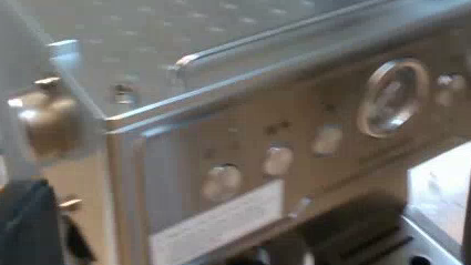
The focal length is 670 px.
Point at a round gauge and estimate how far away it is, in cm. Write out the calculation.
Position in the image: (398, 87)
Endpoints: (363, 132), (419, 62)
Apparent span = √((419 − 363)² + (132 − 62)²) = 90 px
True span ≈ 4.5 cm
Distance = focal length × true span ÷ apparent span = 670 × 4.5 ÷ 90 = 33.5 cm
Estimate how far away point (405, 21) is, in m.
0.325
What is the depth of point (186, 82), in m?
0.267
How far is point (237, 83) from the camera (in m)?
0.274
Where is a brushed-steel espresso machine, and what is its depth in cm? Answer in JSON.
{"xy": [228, 59], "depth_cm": 27.9}
